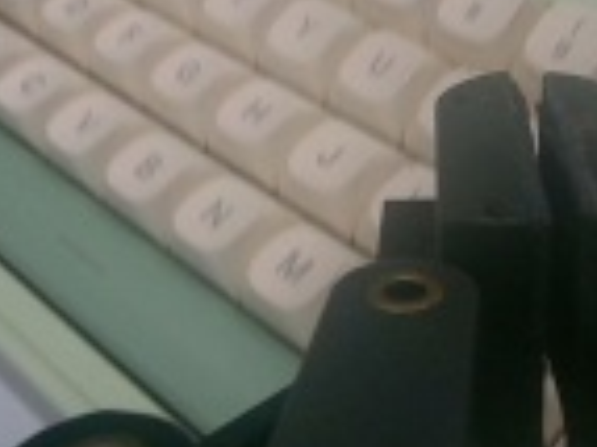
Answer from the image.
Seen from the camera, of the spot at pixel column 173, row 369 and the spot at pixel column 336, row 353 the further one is the spot at pixel column 173, row 369.
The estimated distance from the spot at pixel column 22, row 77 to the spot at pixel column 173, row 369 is 76 mm.
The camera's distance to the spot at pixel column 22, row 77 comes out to 190 mm.
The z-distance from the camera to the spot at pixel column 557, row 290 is 82 mm.
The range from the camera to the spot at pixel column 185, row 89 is 174 mm.
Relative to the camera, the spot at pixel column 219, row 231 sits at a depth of 154 mm.
